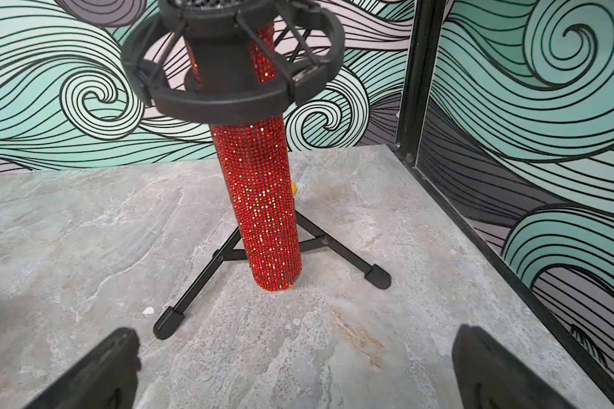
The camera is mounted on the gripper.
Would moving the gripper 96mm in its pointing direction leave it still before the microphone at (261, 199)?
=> yes
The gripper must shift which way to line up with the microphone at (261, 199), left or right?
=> left
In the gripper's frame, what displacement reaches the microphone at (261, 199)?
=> 20mm to the left, 33mm down, 123mm forward
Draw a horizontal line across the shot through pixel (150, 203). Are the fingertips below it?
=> yes
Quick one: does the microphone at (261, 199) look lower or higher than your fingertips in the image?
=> higher
